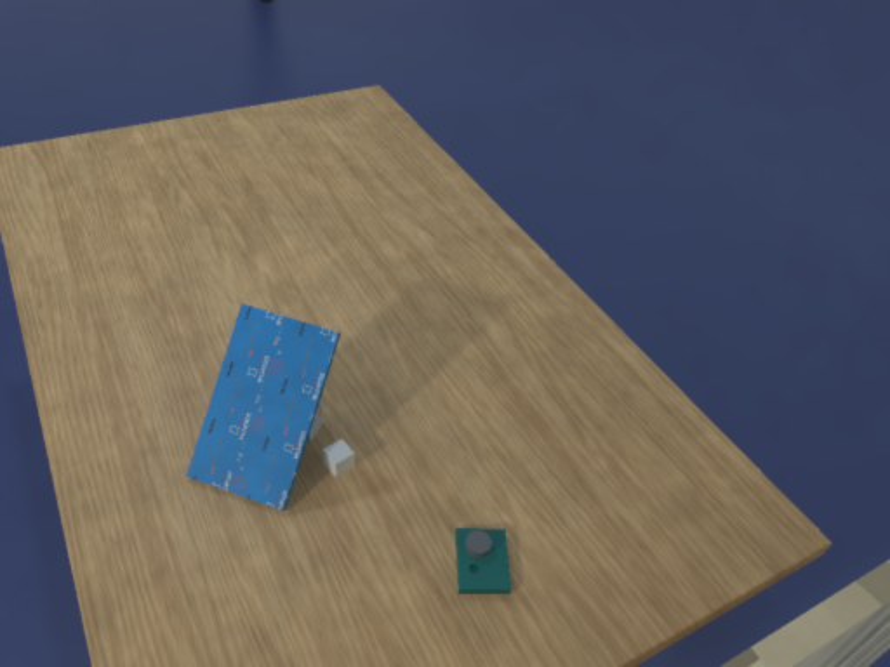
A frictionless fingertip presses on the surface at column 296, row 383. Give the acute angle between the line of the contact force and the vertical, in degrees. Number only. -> 42
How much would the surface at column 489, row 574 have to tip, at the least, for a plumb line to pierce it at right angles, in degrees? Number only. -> 0
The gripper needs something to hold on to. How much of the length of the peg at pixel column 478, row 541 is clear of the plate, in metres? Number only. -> 0.010
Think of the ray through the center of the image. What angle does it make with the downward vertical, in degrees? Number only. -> 46
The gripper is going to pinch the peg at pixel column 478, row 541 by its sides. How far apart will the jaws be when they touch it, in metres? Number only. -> 0.028
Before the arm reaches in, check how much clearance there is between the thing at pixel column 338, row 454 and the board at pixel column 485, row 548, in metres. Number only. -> 0.149
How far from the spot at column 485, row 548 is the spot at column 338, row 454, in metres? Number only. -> 0.206
